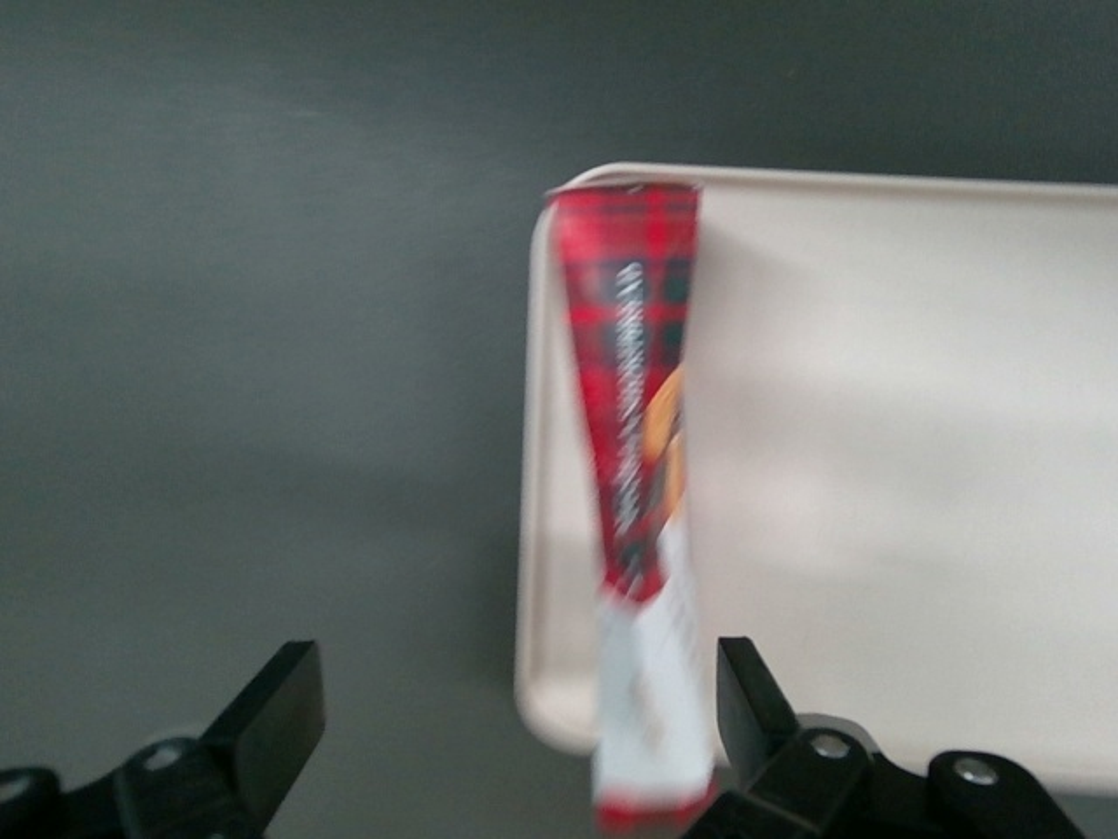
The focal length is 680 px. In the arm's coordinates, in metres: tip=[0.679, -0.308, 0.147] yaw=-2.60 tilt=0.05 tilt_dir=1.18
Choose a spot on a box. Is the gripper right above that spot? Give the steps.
Box: pixel (633, 402)
Where the gripper would land: (548, 481)
Error right in the picture ≈ 0.032 m
Error up in the picture ≈ 0.051 m
Picture right, in the arm's axes = (cos(yaw), sin(yaw)) = (cos(-2.60), sin(-2.60)) = (-0.857, -0.516)
Picture up, in the arm's axes = (-sin(yaw), cos(yaw)) = (0.516, -0.857)
Move = error right × picture right + error up × picture up = 0.032 × (-0.857, -0.516) + 0.051 × (0.516, -0.857) = (-0.001, -0.060) m
Target = tip + move = (0.679, -0.308) + (-0.001, -0.060) = (0.678, -0.368) m
Length of the move = √((-0.001)² + (-0.060)²) = 0.060 m
Lined up (within 0.02 m)? 0.060 ≥ 0.02, so no
